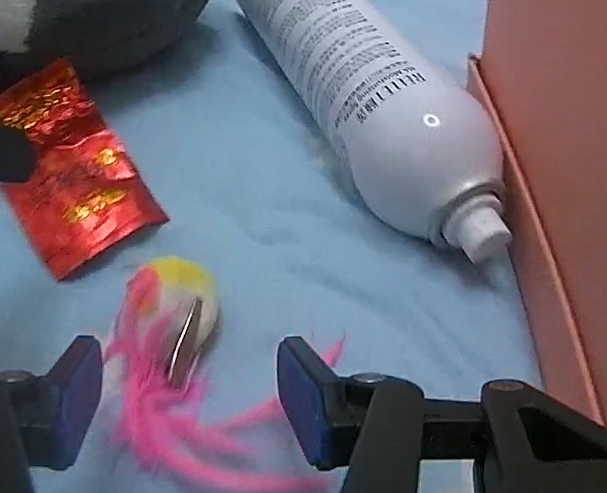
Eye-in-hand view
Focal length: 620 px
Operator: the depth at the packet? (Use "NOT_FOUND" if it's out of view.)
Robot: approximately 0.254 m
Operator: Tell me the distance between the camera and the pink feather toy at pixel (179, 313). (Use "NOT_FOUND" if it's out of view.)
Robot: approximately 0.200 m
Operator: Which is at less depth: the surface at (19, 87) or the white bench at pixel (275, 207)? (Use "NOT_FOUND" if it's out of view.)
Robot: NOT_FOUND
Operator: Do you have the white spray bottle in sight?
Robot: yes
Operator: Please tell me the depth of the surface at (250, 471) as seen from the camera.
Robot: approximately 0.179 m
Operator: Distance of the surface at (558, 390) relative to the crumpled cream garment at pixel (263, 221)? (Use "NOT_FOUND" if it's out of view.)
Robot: NOT_FOUND
